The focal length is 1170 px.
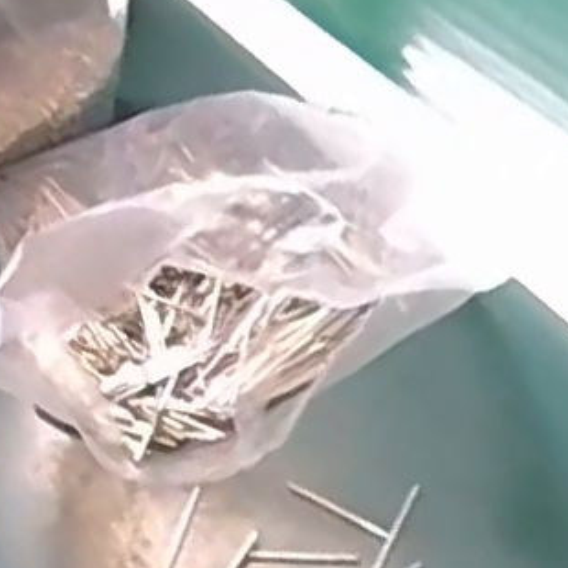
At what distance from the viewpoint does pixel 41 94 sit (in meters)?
0.540

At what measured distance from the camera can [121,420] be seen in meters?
0.441

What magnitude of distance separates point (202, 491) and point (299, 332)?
81 millimetres

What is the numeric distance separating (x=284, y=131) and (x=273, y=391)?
14.8 cm

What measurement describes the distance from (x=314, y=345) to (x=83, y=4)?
242mm

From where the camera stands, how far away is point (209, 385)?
1.491 feet

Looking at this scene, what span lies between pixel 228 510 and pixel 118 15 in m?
0.257

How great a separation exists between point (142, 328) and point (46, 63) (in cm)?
16.3

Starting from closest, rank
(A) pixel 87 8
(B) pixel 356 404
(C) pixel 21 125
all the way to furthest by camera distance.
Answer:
(B) pixel 356 404
(C) pixel 21 125
(A) pixel 87 8

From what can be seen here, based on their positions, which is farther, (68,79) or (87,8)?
(87,8)

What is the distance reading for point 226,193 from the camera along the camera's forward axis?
0.419 m

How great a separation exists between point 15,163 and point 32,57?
59 millimetres

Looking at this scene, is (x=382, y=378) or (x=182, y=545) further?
(x=382, y=378)

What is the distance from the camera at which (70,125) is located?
1.809 ft

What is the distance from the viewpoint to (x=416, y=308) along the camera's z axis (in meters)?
0.479

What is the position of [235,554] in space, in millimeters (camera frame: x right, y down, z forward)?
(-17, 93, 401)

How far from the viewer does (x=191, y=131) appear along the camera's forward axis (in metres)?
0.533

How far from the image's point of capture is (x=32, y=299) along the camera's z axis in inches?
15.64

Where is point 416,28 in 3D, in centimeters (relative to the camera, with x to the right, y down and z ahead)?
(22.4, -43.5, 203.2)

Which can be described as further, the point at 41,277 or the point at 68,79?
the point at 68,79

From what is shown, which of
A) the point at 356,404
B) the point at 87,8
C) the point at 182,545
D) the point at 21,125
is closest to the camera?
the point at 182,545

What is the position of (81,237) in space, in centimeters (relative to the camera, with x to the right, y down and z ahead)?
(-7.3, -1.7, 42.1)

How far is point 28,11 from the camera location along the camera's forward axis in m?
0.579
